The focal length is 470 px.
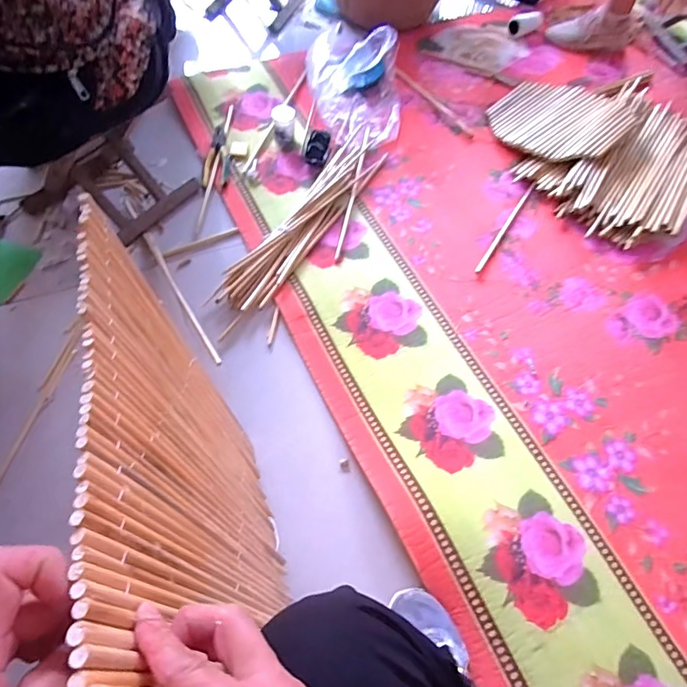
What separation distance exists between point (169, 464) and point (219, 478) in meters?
0.137

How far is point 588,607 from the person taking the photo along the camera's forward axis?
2.159ft

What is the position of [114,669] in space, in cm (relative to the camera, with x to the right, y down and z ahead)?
(-9.9, 14.1, 20.3)

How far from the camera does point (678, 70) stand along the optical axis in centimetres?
134.6

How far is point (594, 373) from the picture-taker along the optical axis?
858 millimetres

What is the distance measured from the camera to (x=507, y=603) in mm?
647

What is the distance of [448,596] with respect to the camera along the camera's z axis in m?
0.660

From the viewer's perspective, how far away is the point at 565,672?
0.619 metres

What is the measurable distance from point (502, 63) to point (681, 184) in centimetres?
60.0

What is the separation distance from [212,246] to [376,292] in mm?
351

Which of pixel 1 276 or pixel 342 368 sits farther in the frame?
pixel 1 276

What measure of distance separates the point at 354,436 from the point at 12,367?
0.612m

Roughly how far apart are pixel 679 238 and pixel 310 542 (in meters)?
0.992

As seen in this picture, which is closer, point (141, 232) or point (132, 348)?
point (132, 348)

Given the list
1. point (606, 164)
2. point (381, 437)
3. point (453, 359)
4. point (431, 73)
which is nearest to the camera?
point (381, 437)

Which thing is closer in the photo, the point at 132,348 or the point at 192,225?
the point at 132,348

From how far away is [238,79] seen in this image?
125.8cm

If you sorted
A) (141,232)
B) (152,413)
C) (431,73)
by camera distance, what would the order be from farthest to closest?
(431,73), (141,232), (152,413)

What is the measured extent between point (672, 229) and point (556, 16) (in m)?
0.895

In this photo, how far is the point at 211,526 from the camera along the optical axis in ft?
1.299

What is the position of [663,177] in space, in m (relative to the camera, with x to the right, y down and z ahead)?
(0.740, -0.384, 1.086)

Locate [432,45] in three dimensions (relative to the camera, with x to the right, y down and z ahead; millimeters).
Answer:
(258, -868, 1366)

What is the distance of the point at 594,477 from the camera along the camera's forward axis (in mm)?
761
